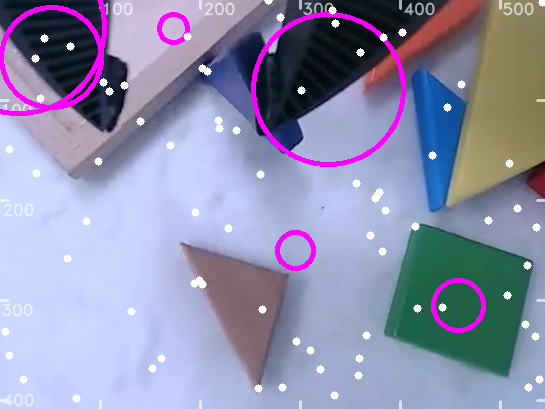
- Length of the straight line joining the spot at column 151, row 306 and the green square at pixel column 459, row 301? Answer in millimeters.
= 90
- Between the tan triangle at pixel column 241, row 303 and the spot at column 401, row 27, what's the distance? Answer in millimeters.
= 86
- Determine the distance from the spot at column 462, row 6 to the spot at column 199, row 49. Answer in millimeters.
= 88
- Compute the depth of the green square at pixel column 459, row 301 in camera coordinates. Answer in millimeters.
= 147
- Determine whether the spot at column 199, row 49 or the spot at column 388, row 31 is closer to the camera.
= spot at column 388, row 31
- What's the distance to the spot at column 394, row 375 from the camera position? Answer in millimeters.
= 148
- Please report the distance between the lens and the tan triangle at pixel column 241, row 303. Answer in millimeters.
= 143
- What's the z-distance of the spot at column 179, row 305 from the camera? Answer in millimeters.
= 148
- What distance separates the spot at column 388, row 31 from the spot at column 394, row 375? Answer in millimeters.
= 100
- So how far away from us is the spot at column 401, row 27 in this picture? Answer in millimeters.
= 90
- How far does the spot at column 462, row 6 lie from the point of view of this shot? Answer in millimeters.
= 165
